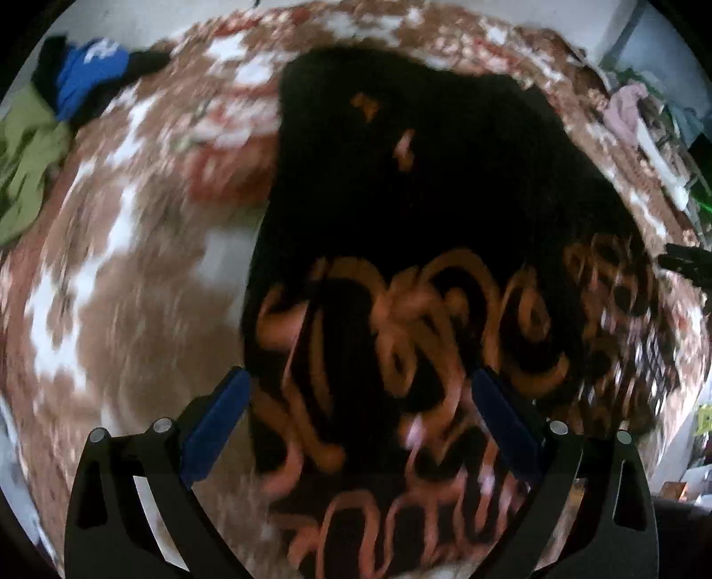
Is the separation between point (588, 220) and the camera under 10 cm?
(A) Yes
(B) No
=> B
Which of these two is further from the camera: point (246, 113), point (153, 265)?
(A) point (246, 113)
(B) point (153, 265)
=> A
Quick one: point (494, 411) nearer the lens than point (219, 217)?
(A) No
(B) Yes
=> B
Checking: how far is point (281, 254) from my camera right now?
(A) 20 cm
(B) 55 cm
(C) 12 cm
(D) 34 cm
=> A
